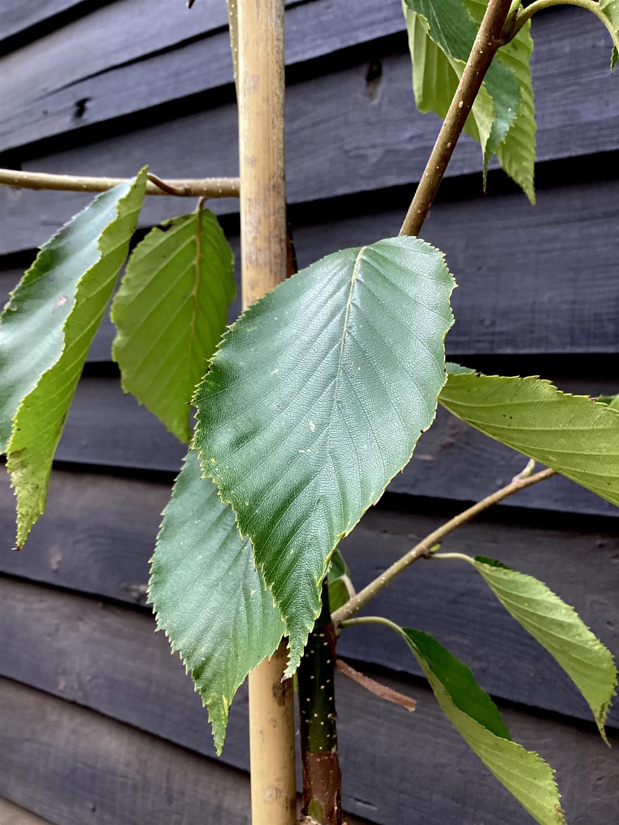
Which one is less deep in the scene, the surface at <359, 433> or the surface at <235, 651>?
The surface at <359, 433>
Tell me by how much the surface at <588, 666> is farther from the camera than the surface at <359, 312>. No need to be exact.
7 cm
How far into the scene is the green leaf located at <323, 406>, counting from the camera? No need to be exact.
21 cm
The surface at <235, 651> to the green leaf located at <323, 406>, how far? No need to be exact.
8 cm
How far is the surface at <359, 433> to the surface at <588, 666>? No need to be exact.
15 cm
